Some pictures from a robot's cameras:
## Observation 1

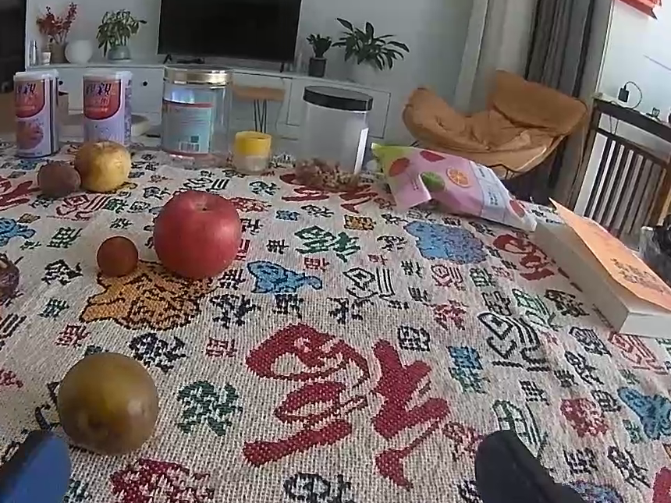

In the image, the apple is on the left.
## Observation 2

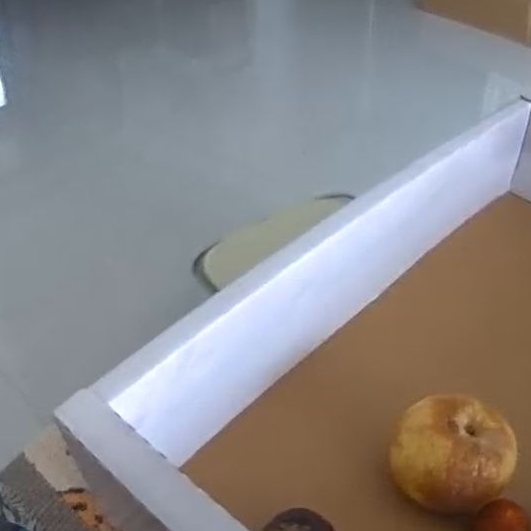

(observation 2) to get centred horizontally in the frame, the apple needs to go left.
